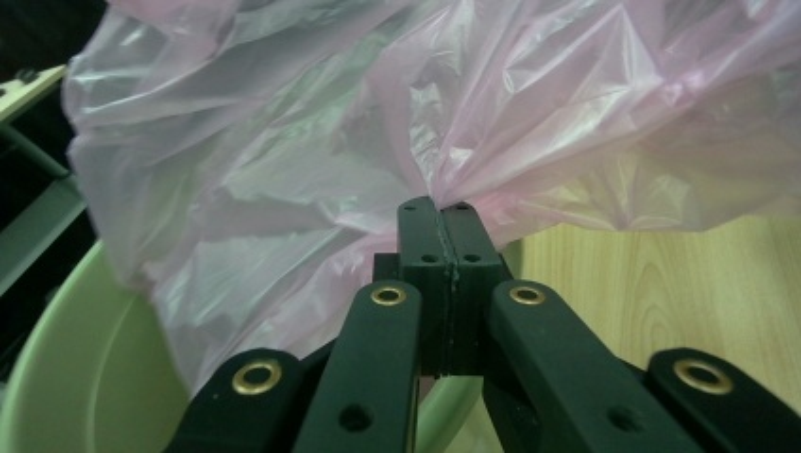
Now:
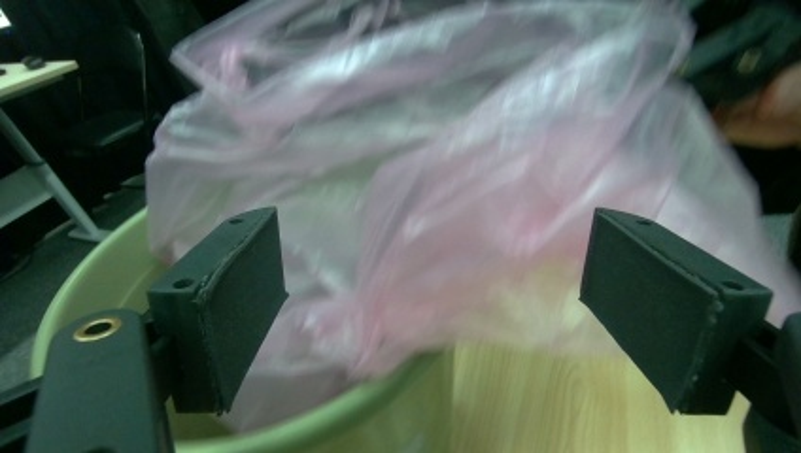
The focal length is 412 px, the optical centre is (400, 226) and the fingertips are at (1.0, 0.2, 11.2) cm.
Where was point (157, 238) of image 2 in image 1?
[122, 266]
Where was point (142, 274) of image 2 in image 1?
[121, 314]
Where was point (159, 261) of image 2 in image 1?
[135, 292]
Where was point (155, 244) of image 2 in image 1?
[122, 273]
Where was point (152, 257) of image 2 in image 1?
[123, 290]
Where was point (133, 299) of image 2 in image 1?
[113, 354]
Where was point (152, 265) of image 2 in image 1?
[128, 299]
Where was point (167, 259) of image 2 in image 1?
[143, 286]
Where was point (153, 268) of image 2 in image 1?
[132, 303]
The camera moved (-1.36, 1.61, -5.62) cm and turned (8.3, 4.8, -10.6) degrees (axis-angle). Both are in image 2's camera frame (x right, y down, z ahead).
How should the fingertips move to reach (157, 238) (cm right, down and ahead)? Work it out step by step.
In image 1: (122, 266)
Lens distortion: small
Corrected for the turn = (122, 266) rotated by (-8.3, -4.8, 10.6) degrees = (55, 272)
Shift in x = 55 - 157 = -102 px
Pixels from centre = 55 - 400 = -345 px
Depth = (focal length * move right - pixels from centre * move ahead) / shift = (412 * (-1.36) - (-345) * (-5.62)) / (-102) = (-560.32 - 1938.9) / (-102) = -2499.22 / (-102) = 24.5 cm
Right of the camera: about -14.6 cm
Down from the camera: about 0.7 cm
Offset = (right, down, depth) - fingertips = (-14.6, 0.7, 24.5) - (1.0, 0.2, 11.2) = (-15.6, 0.5, 13.3) cm
Would the fingertips close on that exact spot? no
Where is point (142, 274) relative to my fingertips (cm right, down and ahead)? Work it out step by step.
In image 1: (121, 314)
Lens distortion: small
Corrected for the turn = (121, 314) rotated by (-8.3, -4.8, 10.6) degrees = (38, 324)
Shift in x = 38 - 142 = -104 px
Pixels from centre = 38 - 400 = -362 px
Depth = (focal length * move right - pixels from centre * move ahead) / shift = (412 * (-1.36) - (-362) * (-5.62)) / (-104) = (-560.32 - 2034.44) / (-104) = -2594.76 / (-104) = 24.9 cm
Right of the camera: about -15.8 cm
Down from the camera: about 2.9 cm
Offset = (right, down, depth) - fingertips = (-15.8, 2.9, 24.9) - (1.0, 0.2, 11.2) = (-16.8, 2.7, 13.7) cm
Would the fingertips close on that exact spot? no
